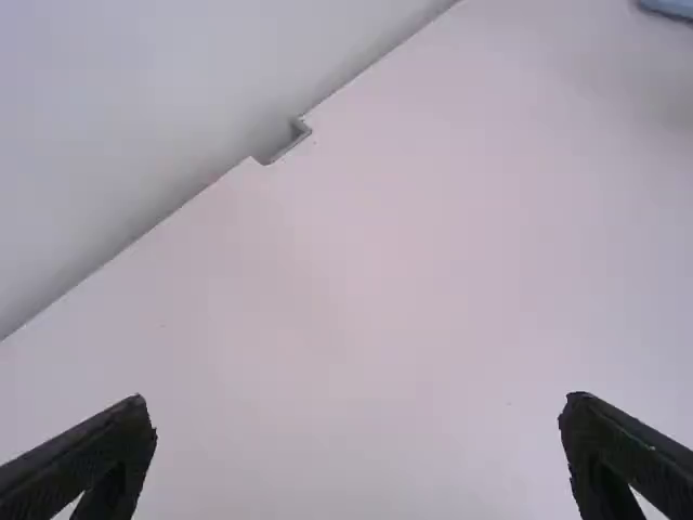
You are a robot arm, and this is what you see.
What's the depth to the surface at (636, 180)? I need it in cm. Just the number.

33.6

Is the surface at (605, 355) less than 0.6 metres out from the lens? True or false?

True.

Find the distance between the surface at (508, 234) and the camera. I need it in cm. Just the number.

33.5

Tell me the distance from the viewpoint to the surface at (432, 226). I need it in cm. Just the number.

35.4

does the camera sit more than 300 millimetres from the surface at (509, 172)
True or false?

True.

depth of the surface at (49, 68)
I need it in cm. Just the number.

32.1

